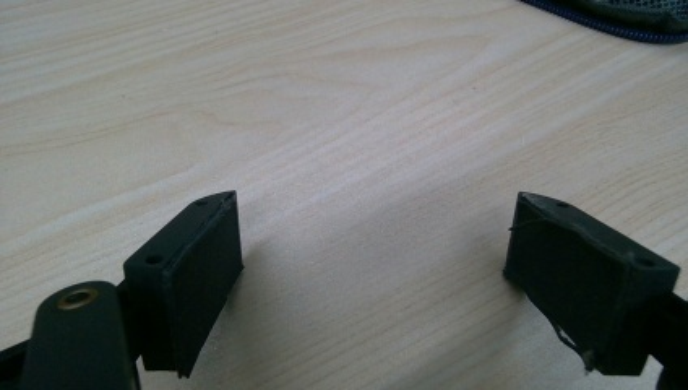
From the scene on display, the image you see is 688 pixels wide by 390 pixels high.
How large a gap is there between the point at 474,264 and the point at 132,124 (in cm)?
13.1

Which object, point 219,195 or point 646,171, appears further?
point 646,171

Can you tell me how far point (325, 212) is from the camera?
115mm

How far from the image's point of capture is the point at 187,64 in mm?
146

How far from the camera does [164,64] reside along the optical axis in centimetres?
14.6

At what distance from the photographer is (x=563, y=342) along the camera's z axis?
0.09 metres

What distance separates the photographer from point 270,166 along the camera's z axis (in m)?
0.12

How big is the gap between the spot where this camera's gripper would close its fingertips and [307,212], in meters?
0.02

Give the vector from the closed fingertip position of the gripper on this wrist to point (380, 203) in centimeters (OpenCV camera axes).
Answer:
(0.2, -0.5, 0.2)

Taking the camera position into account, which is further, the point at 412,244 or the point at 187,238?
the point at 412,244

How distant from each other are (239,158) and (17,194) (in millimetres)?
75

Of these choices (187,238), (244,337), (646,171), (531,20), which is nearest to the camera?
(187,238)

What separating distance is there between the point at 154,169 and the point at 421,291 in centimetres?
9.8

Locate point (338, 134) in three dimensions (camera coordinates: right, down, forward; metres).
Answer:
(-0.002, -0.022, 0.129)

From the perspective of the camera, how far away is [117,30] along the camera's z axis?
0.16 meters

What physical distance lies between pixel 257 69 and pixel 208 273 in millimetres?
99

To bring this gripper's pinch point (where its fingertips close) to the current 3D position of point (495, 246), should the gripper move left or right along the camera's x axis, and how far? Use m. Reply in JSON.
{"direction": "right", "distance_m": 0.037}

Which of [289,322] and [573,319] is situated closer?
[573,319]

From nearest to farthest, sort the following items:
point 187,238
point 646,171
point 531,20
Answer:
point 187,238
point 646,171
point 531,20

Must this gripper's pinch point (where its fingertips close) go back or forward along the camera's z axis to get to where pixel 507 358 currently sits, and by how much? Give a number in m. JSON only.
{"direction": "back", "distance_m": 0.019}

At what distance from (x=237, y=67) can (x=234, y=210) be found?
8.3 cm

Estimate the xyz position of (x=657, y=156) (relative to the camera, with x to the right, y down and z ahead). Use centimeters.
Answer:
(11.0, -1.4, 12.3)

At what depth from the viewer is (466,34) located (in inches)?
6.00

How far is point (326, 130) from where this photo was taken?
130 mm

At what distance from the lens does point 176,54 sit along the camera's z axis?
0.15m

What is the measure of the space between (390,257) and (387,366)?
0.099 ft

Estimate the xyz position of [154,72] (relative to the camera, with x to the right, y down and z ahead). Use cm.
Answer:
(-7.8, -5.1, 14.4)
